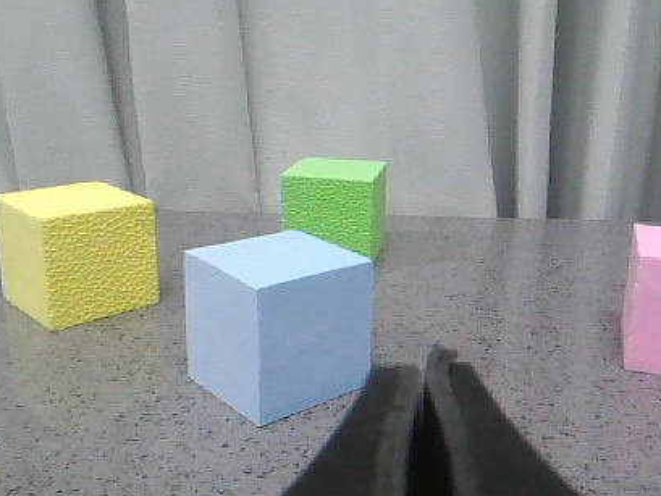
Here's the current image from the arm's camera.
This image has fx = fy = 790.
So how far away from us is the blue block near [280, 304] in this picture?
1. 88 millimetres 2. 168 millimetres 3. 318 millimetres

3. 318 millimetres

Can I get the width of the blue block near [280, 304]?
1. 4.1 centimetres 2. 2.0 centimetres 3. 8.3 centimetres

3. 8.3 centimetres

